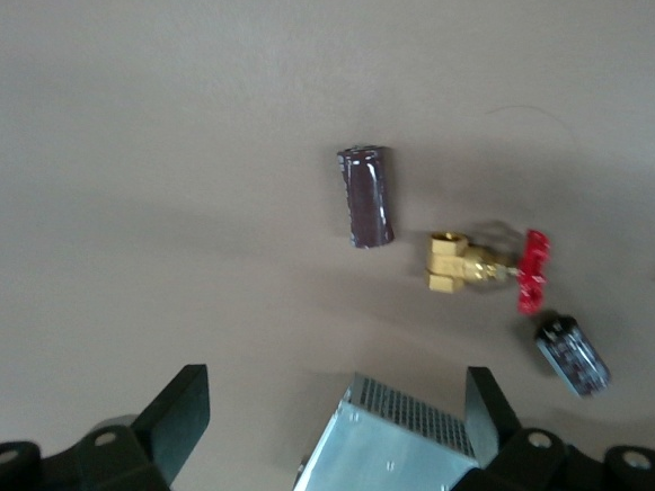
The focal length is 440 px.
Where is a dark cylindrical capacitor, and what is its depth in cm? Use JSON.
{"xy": [368, 196], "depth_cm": 27.2}
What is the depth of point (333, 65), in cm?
27.6
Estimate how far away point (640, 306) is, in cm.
29.5
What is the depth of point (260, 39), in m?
0.276
